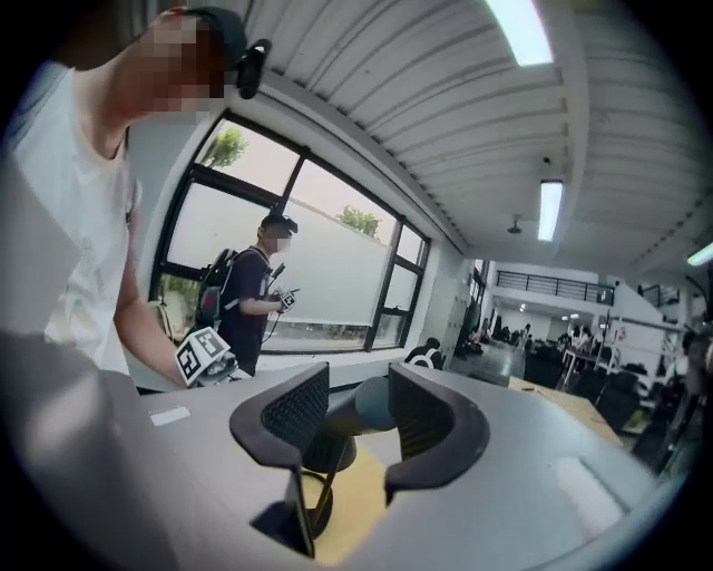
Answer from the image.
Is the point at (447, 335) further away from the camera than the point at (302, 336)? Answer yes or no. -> Yes
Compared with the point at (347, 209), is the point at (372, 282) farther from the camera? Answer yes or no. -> Yes
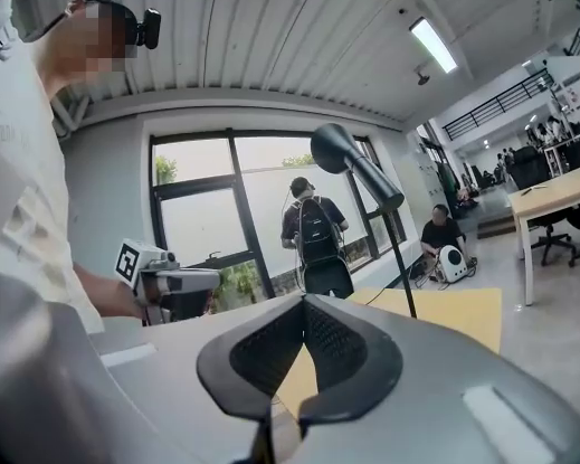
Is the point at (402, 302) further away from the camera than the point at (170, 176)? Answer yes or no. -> No
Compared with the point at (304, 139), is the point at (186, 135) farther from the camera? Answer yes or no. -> No
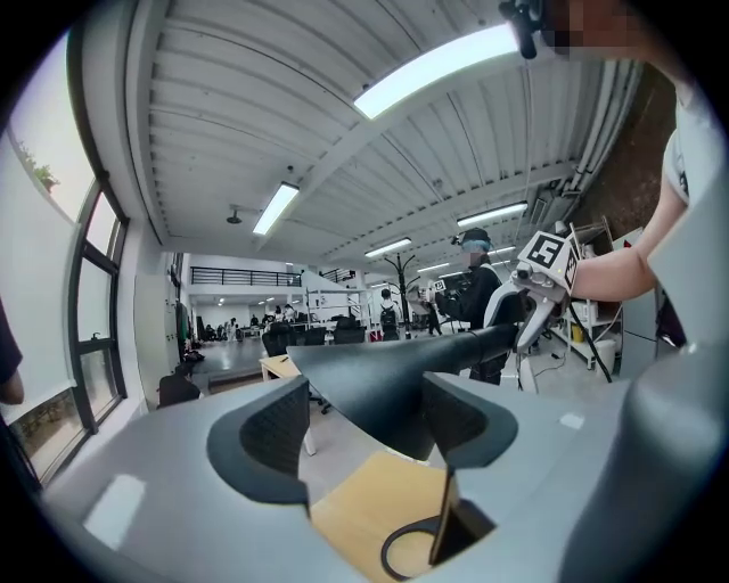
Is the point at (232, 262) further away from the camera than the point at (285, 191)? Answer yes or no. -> Yes
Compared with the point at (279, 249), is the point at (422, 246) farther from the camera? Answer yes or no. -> Yes
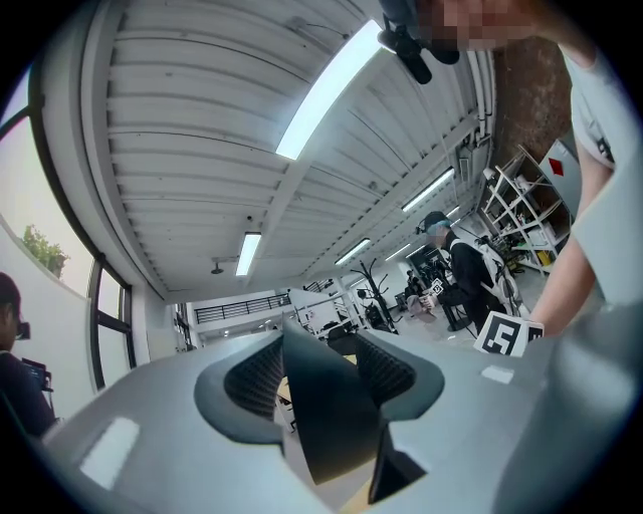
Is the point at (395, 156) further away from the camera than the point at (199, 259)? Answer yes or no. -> No
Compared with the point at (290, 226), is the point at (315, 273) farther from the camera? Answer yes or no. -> Yes
